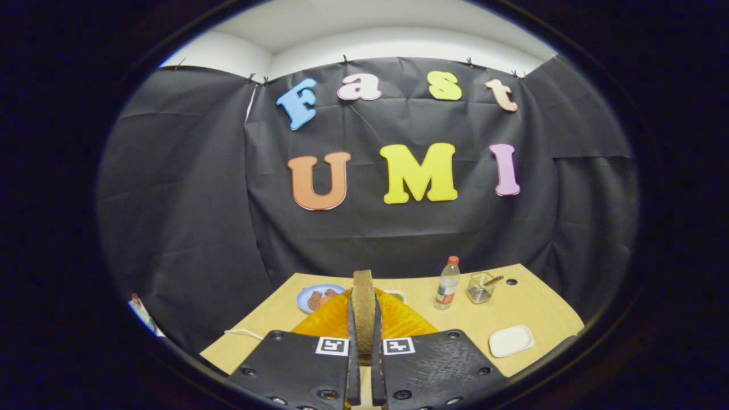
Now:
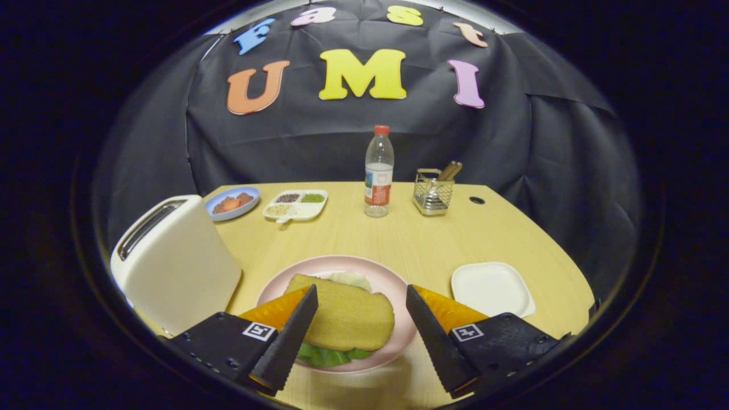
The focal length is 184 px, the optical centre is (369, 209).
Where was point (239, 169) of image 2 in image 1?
[311, 259]
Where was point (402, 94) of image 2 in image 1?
[454, 195]
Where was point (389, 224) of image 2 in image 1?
[451, 313]
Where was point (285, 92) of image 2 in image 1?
[351, 191]
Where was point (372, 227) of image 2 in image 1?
[443, 319]
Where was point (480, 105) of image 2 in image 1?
[517, 190]
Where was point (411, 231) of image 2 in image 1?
[468, 319]
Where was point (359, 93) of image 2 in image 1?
[418, 197]
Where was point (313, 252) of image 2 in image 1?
hidden
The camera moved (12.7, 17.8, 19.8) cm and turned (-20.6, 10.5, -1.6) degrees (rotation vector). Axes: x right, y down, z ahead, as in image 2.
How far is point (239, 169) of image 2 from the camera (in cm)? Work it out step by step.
Same point in image 1: (311, 259)
Lens distortion: too large to triangulate
Estimated depth ≈ 66.2 cm
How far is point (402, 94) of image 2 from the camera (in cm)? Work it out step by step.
Same point in image 1: (454, 195)
Lens distortion: too large to triangulate
Estimated depth ≈ 60.3 cm
